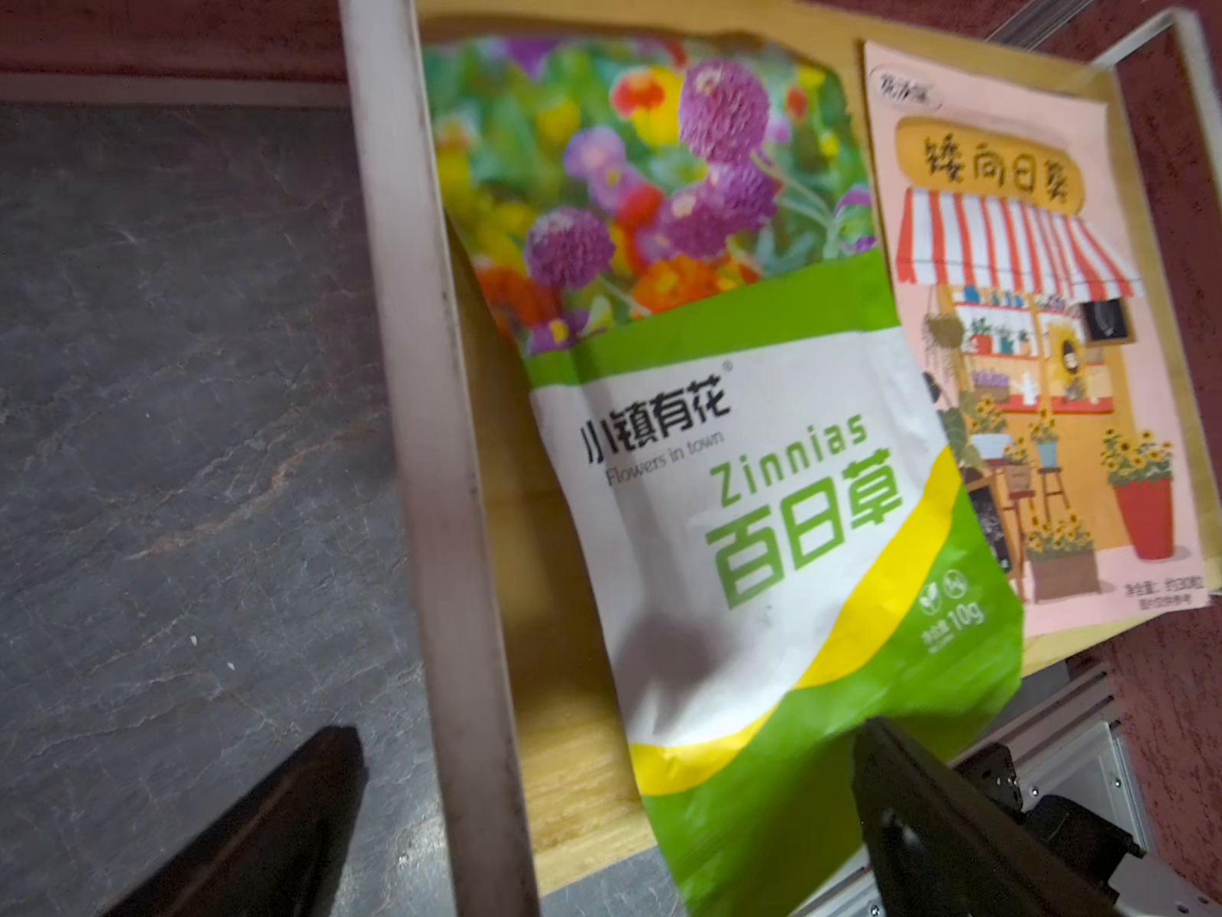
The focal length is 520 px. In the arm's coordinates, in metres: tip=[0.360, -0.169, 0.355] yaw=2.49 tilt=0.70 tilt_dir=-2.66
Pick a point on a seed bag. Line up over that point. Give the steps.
Seed bag: at (654, 183)
Going straight down, the gripper lands at: (588, 726)
Error right in the image ≈ 0.014 m
Error up in the image ≈ 0.112 m
Image right, in the arm's axes = (cos(yaw), sin(yaw)) = (cos(2.49), sin(2.49)) = (-0.795, 0.606)
Image up, in the arm's axes = (-sin(yaw), cos(yaw)) = (-0.606, -0.795)
Move = error right * image right + error up * image up = 0.014 * (-0.795, 0.606) + 0.112 * (-0.606, -0.795) = (-0.079, -0.081) m
New position = tip + move = (0.360, -0.169) + (-0.079, -0.081) = (0.281, -0.250) m
Distance to move = sqrt((-0.079)^2 + (-0.081)^2) = 0.113 m
Already lined up (within 0.02 m)? 0.113 >= 0.02, so no
